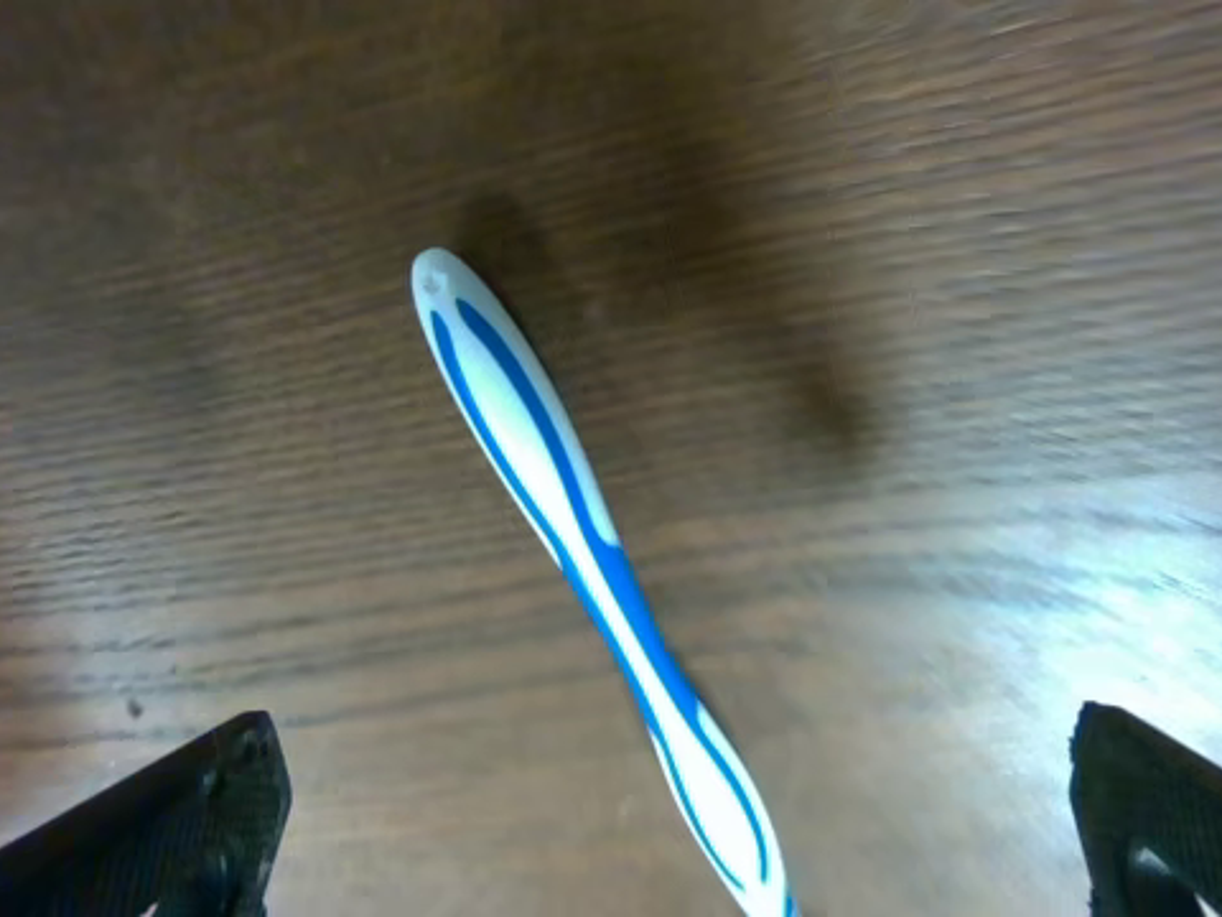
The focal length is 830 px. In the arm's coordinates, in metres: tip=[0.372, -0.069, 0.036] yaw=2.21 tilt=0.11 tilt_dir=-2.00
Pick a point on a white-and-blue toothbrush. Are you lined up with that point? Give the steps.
White-and-blue toothbrush: pixel (497, 380)
Spot straight below the gripper: (671, 578)
Error right in the picture ≈ -0.025 m
Error up in the picture ≈ 0.036 m
Picture right, in the arm's axes = (cos(yaw), sin(yaw)) = (cos(2.21), sin(2.21)) = (-0.597, 0.803)
Picture up, in the arm's axes = (-sin(yaw), cos(yaw)) = (-0.803, -0.597)
Move = error right · picture right + error up · picture up = -0.025 · (-0.597, 0.803) + 0.036 · (-0.803, -0.597) = (-0.014, -0.042) m
New position = tip + move = (0.372, -0.069) + (-0.014, -0.042) = (0.358, -0.111) m
Distance to move = √((-0.014)² + (-0.042)²) = 0.044 m
Lined up (within 0.02 m)? 0.044 ≥ 0.02, so no
